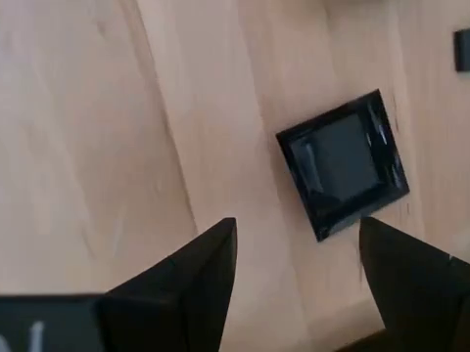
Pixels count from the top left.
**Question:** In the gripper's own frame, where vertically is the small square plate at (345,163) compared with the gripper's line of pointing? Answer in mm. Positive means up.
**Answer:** 3

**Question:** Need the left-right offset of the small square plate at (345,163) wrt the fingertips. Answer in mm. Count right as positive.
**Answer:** 31

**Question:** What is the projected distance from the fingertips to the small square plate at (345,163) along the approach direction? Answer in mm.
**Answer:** 74

